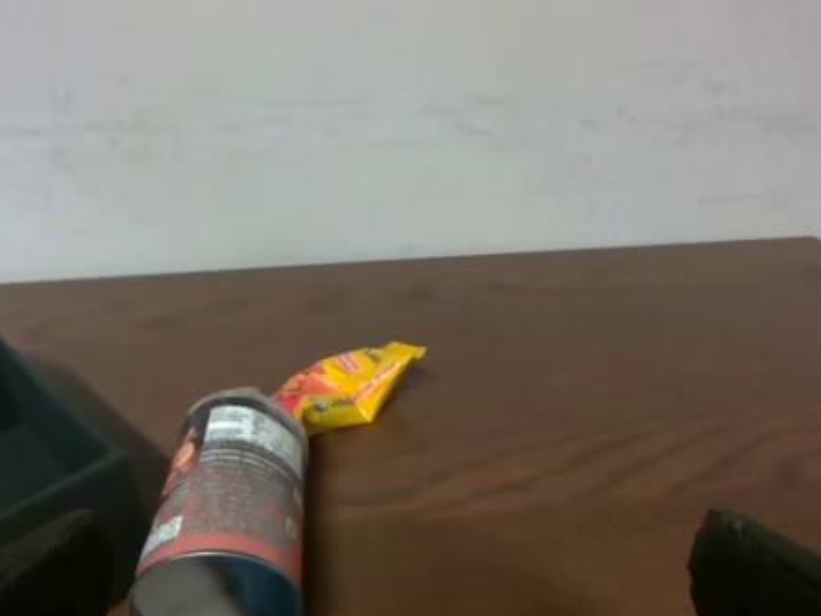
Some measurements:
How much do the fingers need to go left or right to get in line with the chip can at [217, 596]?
Left: 6.8 centimetres.
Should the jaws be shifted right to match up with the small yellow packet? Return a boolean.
False
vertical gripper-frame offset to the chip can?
Down: 11.7 centimetres.
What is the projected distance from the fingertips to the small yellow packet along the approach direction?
25.2 centimetres.
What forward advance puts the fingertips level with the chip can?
9.7 centimetres.
